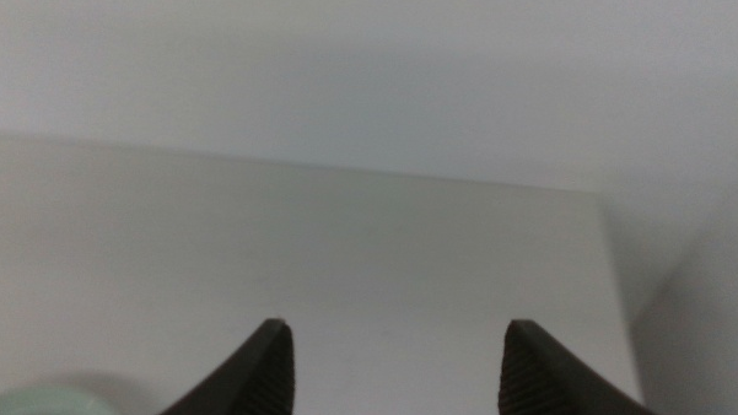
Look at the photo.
please estimate depth for pixel [458, 160]
A. 341 millimeters
B. 661 millimeters
-> B
Distance of pixel [301, 92] from the lens?
A. 435 millimeters
B. 612 millimeters
C. 863 millimeters
D. 309 millimeters
-> B
Give the depth of pixel [657, 395] relative to the camera.
A. 761 millimeters
B. 1845 millimeters
C. 1185 millimeters
-> A
Pixel [108, 307] is how far from pixel [458, 160]?
A. 777 millimeters
B. 409 millimeters
-> B
At what distance from the camera does pixel [313, 128] appear?
A. 334 millimeters
B. 173 millimeters
C. 1248 millimeters
D. 645 millimeters
-> D
